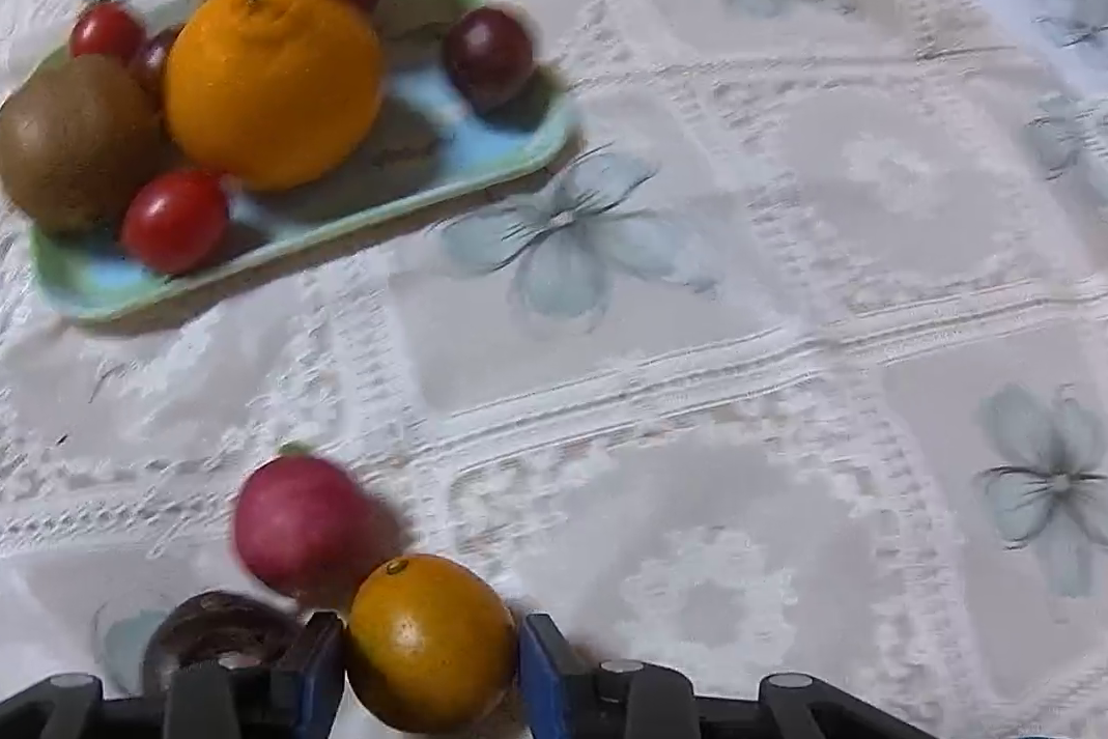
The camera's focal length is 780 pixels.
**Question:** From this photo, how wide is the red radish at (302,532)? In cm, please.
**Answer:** I'd say 3.4 cm.

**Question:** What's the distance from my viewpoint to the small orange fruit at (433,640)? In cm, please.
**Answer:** The small orange fruit at (433,640) sits about 13.0 cm away.

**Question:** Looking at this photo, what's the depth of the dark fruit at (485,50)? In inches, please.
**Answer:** Depth: 9.1 in.

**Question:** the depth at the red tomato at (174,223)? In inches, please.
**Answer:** Roughly 8.3 in from the viewpoint.

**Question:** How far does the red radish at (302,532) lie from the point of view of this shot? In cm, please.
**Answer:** Roughly 17.2 cm from the viewpoint.

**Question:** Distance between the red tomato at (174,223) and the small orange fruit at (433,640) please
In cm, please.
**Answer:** About 14.8 cm.

